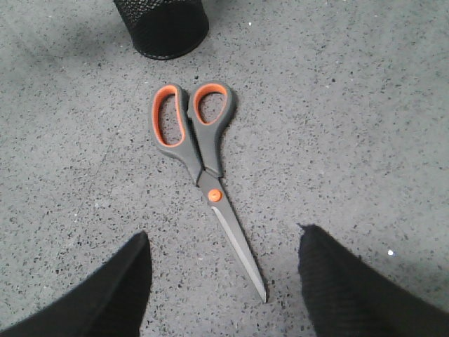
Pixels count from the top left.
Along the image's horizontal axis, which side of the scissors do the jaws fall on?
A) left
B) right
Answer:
B
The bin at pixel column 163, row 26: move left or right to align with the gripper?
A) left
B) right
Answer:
B
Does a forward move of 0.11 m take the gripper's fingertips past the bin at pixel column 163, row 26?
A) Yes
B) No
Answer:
B
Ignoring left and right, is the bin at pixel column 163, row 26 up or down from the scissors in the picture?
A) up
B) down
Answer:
A
